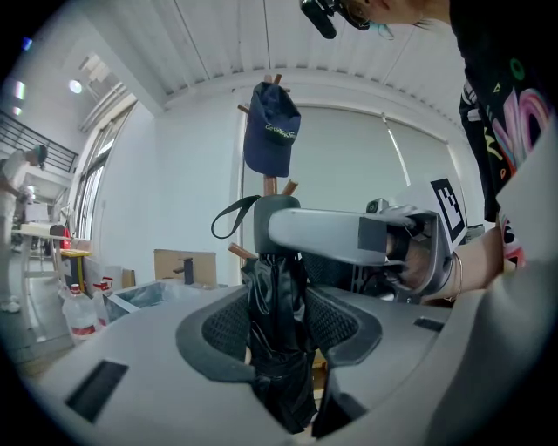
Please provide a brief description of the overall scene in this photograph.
The photograph is a wide-angle view from a gripper in a bright indoor space with white walls and a white ceiling. A wooden stand with pegs holds a dark blue cap, and a shiny black item is positioned between the gripper's jaws. A person is partly visible on the right, and clear bottles and other items can be seen on the left.
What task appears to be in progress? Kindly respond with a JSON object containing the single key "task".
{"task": "handling a shiny black item with a gripper at a wooden stand with pegs"}
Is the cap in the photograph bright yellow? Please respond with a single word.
No
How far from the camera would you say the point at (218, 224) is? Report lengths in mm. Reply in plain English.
Looks like 875 mm.
